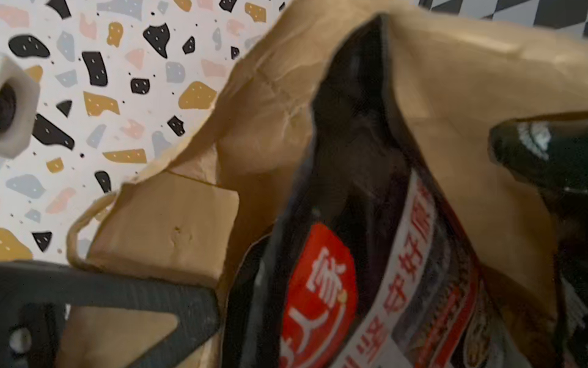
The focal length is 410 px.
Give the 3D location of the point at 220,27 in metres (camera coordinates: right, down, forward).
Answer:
(-0.113, -0.218, 0.626)

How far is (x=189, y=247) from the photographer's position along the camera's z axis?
0.15 metres

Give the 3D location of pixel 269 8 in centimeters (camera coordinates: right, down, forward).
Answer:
(-4.3, -26.1, 67.4)

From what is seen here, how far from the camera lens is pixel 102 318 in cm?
13.8

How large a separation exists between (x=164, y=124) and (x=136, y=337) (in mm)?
474

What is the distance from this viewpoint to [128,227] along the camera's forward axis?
0.14m

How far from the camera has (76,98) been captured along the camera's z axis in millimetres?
512

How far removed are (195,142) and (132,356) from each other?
7.6 centimetres

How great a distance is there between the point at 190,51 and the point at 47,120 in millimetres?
215

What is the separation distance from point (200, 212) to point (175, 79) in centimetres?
48.0

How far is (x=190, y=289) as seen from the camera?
137 mm

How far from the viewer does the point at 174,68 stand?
0.59 meters

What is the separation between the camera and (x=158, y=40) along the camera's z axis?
573mm

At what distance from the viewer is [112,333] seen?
0.14 m

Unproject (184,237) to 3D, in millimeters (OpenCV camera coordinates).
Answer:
(-41, 18, 147)

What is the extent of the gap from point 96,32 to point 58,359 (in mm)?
495

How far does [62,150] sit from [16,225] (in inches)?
3.94

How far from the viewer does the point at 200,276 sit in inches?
5.72
